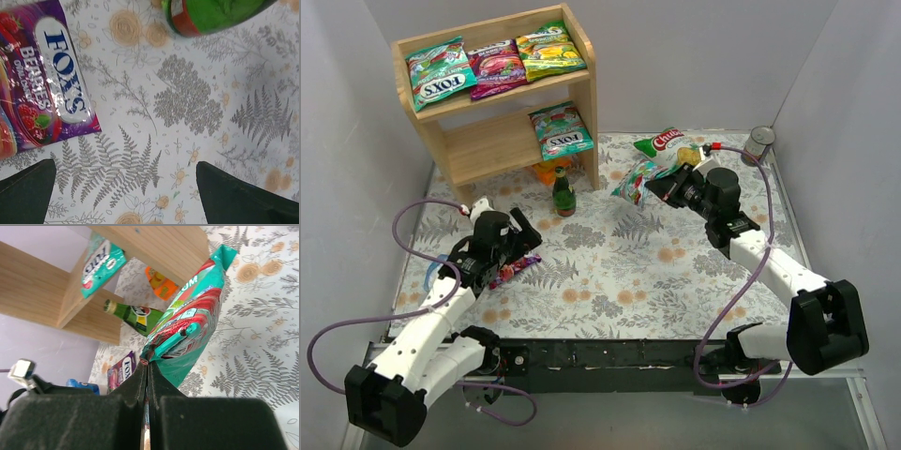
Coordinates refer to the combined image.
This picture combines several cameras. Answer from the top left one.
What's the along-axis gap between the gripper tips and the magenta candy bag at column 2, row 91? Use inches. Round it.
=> The gripper's remaining advance to be level with the magenta candy bag at column 2, row 91 is 3 in.
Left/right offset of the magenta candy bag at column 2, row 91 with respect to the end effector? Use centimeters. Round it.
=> The TCP must translate sideways to align with the magenta candy bag at column 2, row 91, by 10 cm left.
